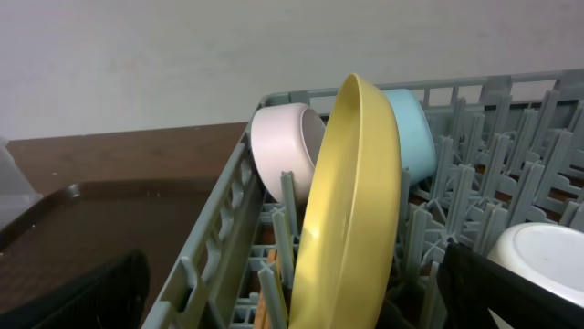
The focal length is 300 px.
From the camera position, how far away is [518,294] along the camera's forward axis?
2.57 inches

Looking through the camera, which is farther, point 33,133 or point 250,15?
point 33,133

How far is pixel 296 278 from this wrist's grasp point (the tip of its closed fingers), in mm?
171

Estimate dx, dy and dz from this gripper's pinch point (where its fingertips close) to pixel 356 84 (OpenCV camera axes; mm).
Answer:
(37, -78, 66)

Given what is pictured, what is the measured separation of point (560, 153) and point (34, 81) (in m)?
0.89

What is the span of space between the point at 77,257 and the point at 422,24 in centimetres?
61.2

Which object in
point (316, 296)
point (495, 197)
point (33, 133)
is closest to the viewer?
point (316, 296)

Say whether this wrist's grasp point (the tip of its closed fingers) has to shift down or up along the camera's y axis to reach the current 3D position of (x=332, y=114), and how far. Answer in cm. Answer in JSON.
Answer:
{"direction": "up", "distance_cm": 7.3}

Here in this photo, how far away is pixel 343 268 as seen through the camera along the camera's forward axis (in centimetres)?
10.3

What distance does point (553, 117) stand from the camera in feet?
1.40

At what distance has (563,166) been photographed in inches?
14.36

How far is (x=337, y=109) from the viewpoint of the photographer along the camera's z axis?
224mm

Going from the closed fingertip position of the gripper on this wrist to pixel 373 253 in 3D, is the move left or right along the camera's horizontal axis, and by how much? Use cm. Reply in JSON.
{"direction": "right", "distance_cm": 3.0}

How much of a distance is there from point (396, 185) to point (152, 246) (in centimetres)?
31.8

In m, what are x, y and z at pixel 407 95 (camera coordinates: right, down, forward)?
(0.125, -0.071, 0.311)

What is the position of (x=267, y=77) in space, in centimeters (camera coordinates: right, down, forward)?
(-4.1, -16.6, 57.2)

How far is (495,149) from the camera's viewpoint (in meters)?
0.30

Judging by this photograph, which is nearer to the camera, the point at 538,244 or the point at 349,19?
the point at 538,244

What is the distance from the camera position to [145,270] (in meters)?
0.10

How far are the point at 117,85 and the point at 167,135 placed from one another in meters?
0.15

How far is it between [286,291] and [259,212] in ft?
0.35

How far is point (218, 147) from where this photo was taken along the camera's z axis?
54.1cm

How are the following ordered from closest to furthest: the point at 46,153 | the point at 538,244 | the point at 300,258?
1. the point at 538,244
2. the point at 300,258
3. the point at 46,153

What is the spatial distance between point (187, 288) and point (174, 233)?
177mm

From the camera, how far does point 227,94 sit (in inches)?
23.48

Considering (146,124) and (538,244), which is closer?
(538,244)

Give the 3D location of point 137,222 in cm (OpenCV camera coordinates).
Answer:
(-19.7, 7.7, 38.3)
